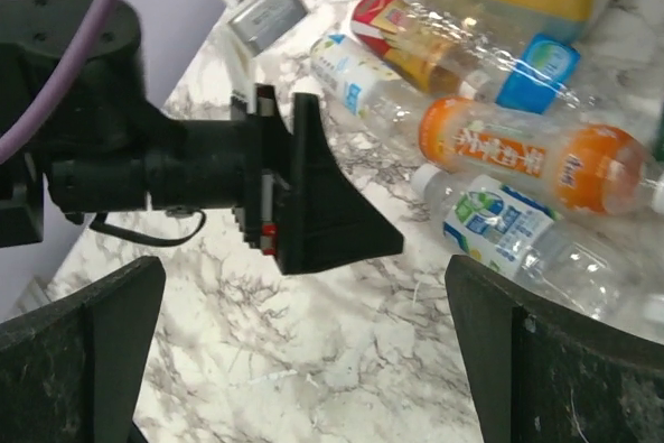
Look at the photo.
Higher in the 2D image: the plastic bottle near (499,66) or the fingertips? The plastic bottle near (499,66).
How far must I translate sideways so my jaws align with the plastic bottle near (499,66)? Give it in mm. Right by 156 millimetres.
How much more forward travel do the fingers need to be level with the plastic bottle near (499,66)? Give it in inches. 10.3 inches.
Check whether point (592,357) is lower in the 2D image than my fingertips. Yes.
